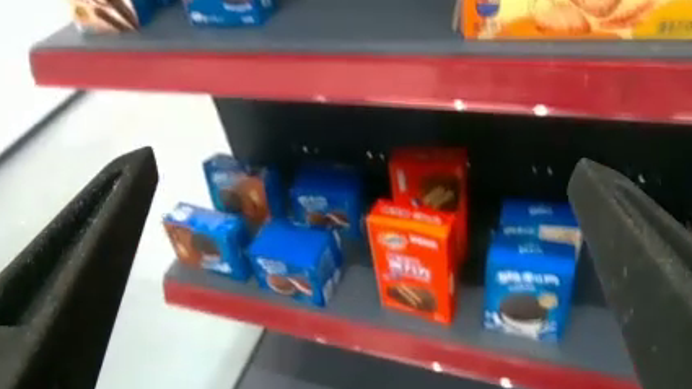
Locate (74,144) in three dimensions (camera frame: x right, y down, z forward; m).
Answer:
(-1.180, -0.219, 2.258)

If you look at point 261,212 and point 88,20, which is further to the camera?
point 261,212

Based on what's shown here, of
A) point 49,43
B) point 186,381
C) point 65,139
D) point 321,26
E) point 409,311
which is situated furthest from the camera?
point 65,139

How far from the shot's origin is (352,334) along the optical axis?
0.78 meters

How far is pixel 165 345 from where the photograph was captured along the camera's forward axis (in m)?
1.36

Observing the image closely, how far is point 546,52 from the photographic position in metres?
0.41

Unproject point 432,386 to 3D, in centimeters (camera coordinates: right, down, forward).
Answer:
(18.2, 40.7, 113.2)

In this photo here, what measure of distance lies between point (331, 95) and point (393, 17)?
0.321ft

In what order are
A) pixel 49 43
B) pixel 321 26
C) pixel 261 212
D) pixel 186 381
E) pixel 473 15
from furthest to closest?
pixel 186 381, pixel 261 212, pixel 49 43, pixel 321 26, pixel 473 15

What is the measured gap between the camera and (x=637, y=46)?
1.319 feet

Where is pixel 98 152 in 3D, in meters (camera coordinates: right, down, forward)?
(-1.037, -0.177, 2.186)

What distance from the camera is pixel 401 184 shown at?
760mm

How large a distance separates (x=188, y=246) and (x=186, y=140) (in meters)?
1.37

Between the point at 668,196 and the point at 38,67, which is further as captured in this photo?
the point at 668,196

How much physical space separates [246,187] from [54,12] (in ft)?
6.72

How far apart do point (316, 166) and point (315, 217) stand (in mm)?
85

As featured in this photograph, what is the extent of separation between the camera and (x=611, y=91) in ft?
1.31

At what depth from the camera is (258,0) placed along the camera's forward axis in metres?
0.52

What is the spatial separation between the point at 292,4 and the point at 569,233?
0.42 metres

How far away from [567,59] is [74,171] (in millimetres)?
2116

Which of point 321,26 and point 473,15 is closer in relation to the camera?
point 473,15

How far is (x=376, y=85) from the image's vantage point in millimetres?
461

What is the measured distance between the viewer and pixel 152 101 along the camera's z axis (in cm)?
239.3
